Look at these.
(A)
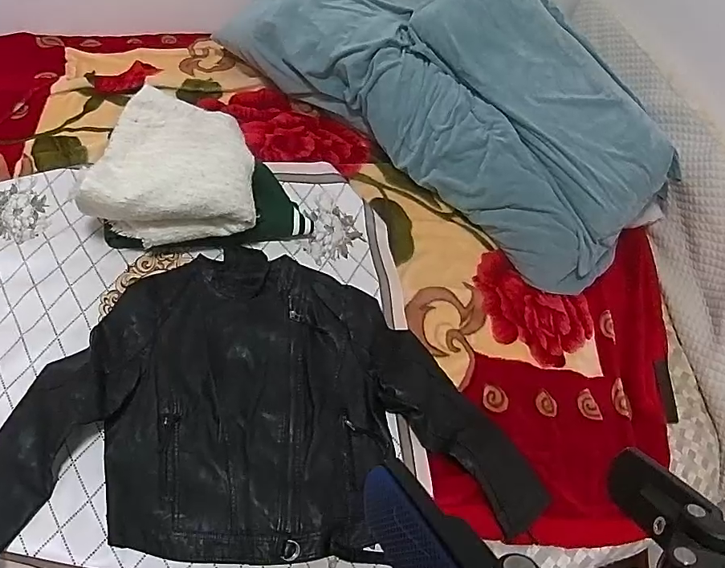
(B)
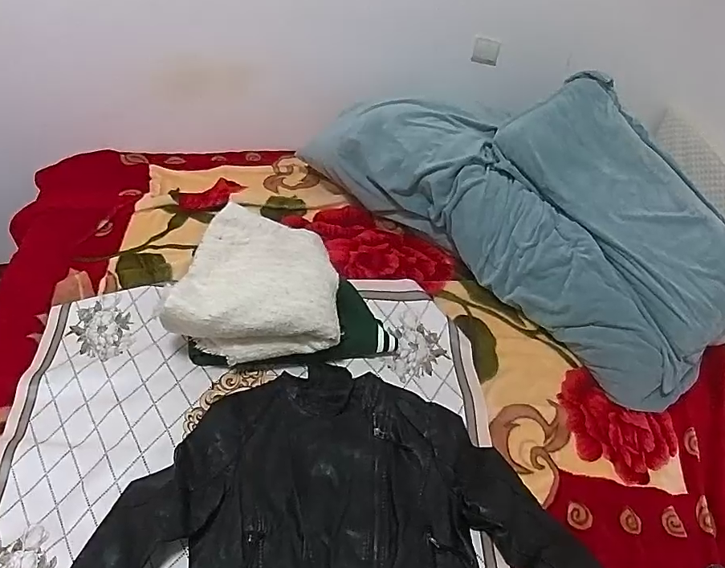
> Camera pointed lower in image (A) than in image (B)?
yes
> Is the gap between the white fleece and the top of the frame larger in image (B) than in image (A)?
yes
